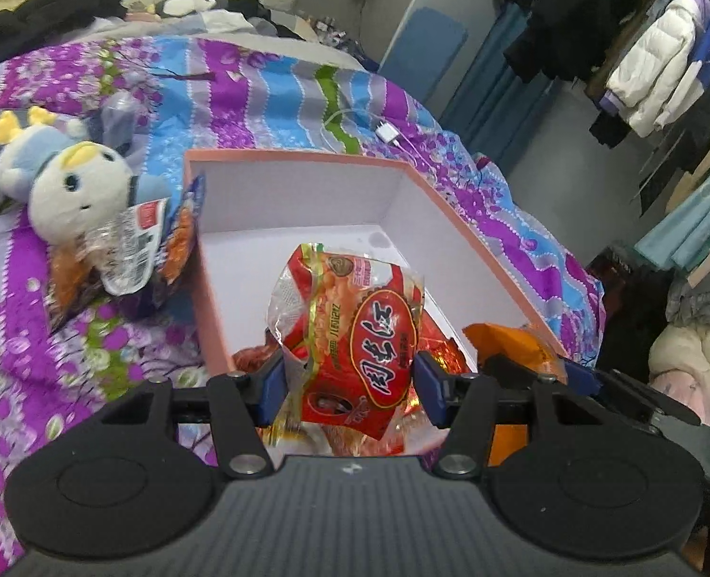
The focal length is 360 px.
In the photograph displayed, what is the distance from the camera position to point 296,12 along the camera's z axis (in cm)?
152.3

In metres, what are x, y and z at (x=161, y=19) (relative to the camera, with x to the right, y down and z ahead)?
(-0.722, -0.990, 0.884)

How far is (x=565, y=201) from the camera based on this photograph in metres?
1.94

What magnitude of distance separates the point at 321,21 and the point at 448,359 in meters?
2.11

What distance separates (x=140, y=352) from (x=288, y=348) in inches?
9.03

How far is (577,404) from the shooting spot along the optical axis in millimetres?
79

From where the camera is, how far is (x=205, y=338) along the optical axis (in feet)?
0.87

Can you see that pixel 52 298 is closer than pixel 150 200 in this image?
Yes

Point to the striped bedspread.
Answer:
[44, 347]

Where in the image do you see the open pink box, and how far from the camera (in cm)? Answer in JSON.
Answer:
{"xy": [297, 154], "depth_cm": 40.0}

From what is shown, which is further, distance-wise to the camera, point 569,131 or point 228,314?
point 569,131

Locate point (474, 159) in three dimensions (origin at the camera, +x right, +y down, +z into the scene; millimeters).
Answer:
(342, -367, 931)

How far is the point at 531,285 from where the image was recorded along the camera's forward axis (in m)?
0.60

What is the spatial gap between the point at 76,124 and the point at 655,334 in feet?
6.17

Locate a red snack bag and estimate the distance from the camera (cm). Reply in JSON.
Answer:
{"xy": [355, 328], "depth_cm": 14.5}

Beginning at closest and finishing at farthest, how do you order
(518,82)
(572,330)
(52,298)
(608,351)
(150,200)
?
1. (52,298)
2. (150,200)
3. (572,330)
4. (608,351)
5. (518,82)

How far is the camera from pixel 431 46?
1.44 meters

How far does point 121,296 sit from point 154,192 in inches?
4.82

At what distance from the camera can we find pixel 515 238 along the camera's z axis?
67.3cm

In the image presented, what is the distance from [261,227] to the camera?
456 millimetres
